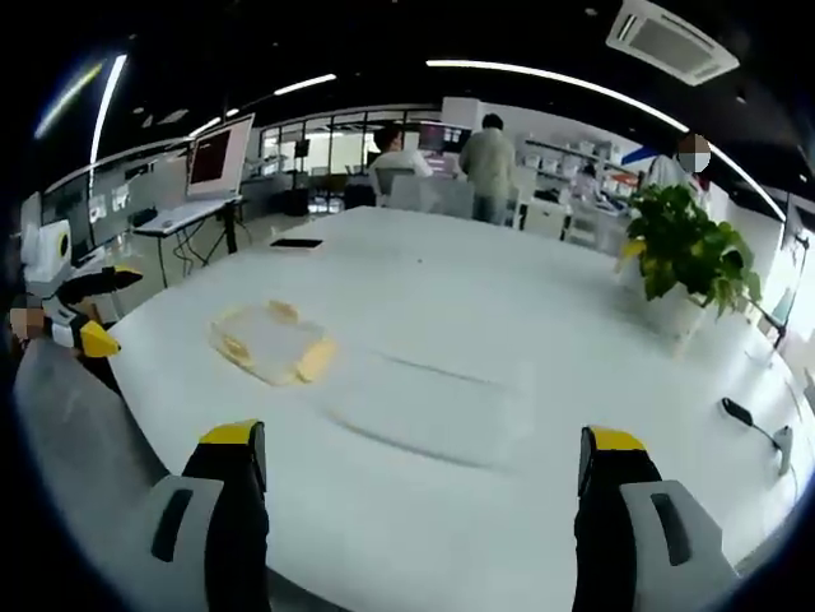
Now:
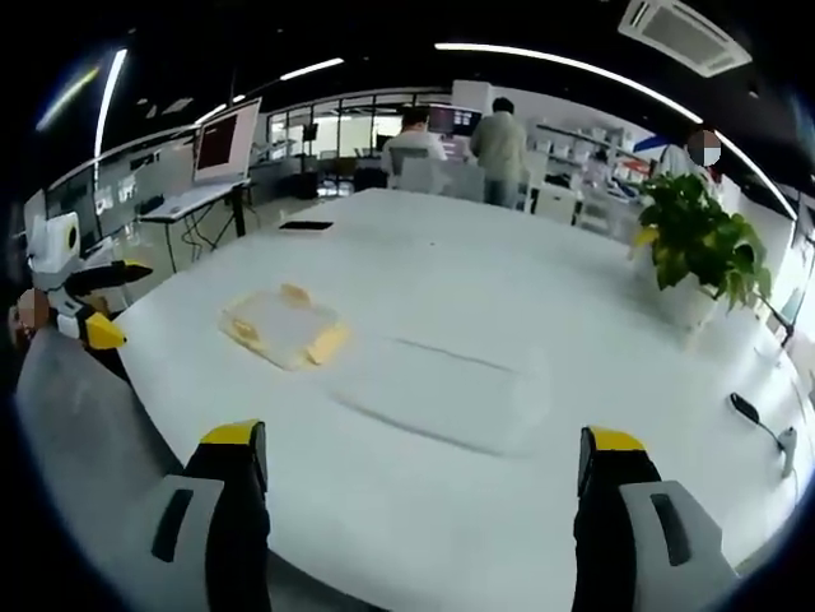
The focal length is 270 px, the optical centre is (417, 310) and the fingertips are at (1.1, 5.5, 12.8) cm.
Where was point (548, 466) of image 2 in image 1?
[537, 477]
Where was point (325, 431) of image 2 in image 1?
[315, 446]
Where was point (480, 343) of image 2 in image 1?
[467, 359]
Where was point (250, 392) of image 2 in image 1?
[240, 407]
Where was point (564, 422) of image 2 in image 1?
[552, 434]
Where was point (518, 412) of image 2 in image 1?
[506, 426]
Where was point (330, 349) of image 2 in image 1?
[319, 366]
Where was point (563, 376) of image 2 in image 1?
[550, 389]
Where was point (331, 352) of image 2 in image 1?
[320, 369]
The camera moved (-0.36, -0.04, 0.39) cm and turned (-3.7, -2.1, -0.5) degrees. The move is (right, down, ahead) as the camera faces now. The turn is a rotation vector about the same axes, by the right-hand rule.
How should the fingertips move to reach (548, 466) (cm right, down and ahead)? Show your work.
Match in image 1: (537, 477)
Lens distortion: too large to triangulate
Estimated depth: about 19.1 cm
Right of the camera: about 11.7 cm
Down from the camera: about 13.9 cm
From the fingertips = (right, down, depth) - fingertips = (11.7, 13.9, 19.1) - (1.1, 5.5, 12.8) = (10.6, 8.4, 6.3) cm
Is that point where the fingertips would close? no
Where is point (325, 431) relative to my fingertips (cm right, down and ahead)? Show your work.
Match in image 1: (315, 446)
Lens distortion: too large to triangulate
Estimated depth: about 21.2 cm
Right of the camera: about -8.1 cm
Down from the camera: about 10.7 cm
From the fingertips = (right, down, depth) - fingertips = (-8.1, 10.7, 21.2) - (1.1, 5.5, 12.8) = (-9.2, 5.2, 8.4) cm
Is that point where the fingertips would close? no
